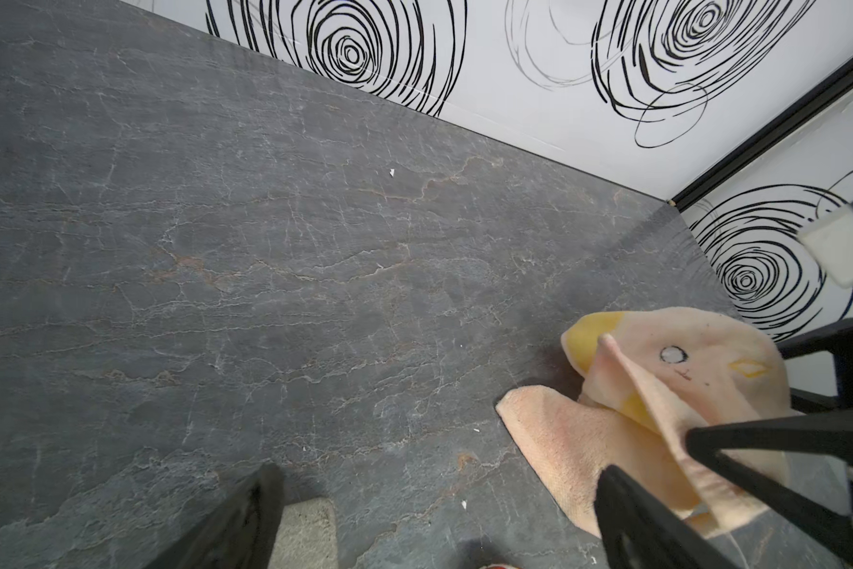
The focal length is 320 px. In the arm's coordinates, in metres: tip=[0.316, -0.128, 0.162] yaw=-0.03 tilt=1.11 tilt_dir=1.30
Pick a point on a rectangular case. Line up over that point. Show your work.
Rectangular case: pixel (306, 539)
Where the gripper would land: (341, 500)
Error right in the picture ≈ -0.021 m
Error up in the picture ≈ -0.019 m
Picture right, in the arm's axes = (cos(yaw), sin(yaw)) = (cos(-0.03), sin(-0.03)) = (1.000, -0.030)
Picture up, in the arm's axes = (-sin(yaw), cos(yaw)) = (0.030, 1.000)
Move = error right × picture right + error up × picture up = -0.021 × (1.000, -0.030) + (-0.019) × (0.030, 1.000) = (-0.022, -0.018) m
Target = tip + move = (0.316, -0.128) + (-0.022, -0.018) = (0.294, -0.146) m
Length of the move = √((-0.022)² + (-0.018)²) = 0.028 m
Lined up to begin with (within 0.02 m)? 0.028 ≥ 0.02, so no
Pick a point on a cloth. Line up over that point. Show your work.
Cloth: pixel (609, 436)
Where the gripper would land: (341, 500)
Error right in the picture ≈ 0.203 m
Error up in the picture ≈ 0.044 m
Picture right, in the arm's axes = (cos(yaw), sin(yaw)) = (cos(-0.03), sin(-0.03)) = (1.000, -0.030)
Picture up, in the arm's axes = (-sin(yaw), cos(yaw)) = (0.030, 1.000)
Move = error right × picture right + error up × picture up = 0.203 × (1.000, -0.030) + 0.044 × (0.030, 1.000) = (0.204, 0.038) m
Target = tip + move = (0.316, -0.128) + (0.204, 0.038) = (0.520, -0.090) m
Length of the move = √(0.204² + 0.038²) = 0.208 m
Lined up to begin with (within 0.02 m)? 0.208 ≥ 0.02, so no
